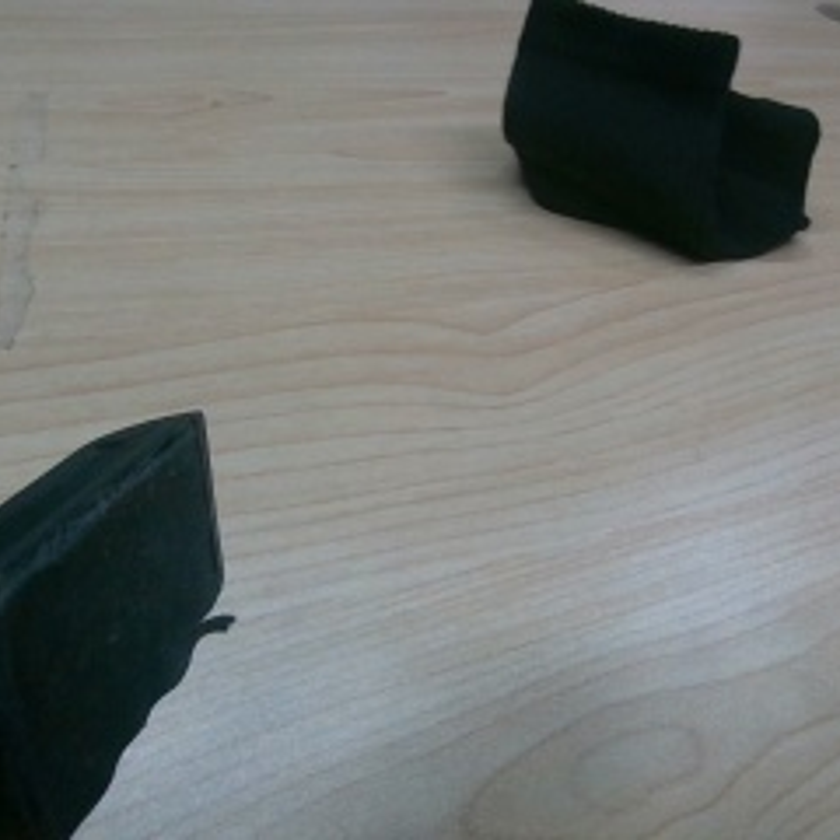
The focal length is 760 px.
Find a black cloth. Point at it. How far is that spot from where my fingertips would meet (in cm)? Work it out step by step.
Where the fingertips would meet: at (576, 471), depth ≈ 11.4 cm
Black cloth: at (663, 155), depth ≈ 24.1 cm
Ahead = object depth − fingertip depth = 24.1 − 11.4 = 12.7 cm
Right of the fingertips ≈ 3.9 cm
Down from the fingertips ≈ -9.2 cm
Total distance = √(ahead² + right² + down²) = √(12.7² + 3.9² + (-9.2)²) = 16.2 cm
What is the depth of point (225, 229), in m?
0.235
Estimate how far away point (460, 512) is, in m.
0.168
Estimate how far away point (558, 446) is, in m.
0.186
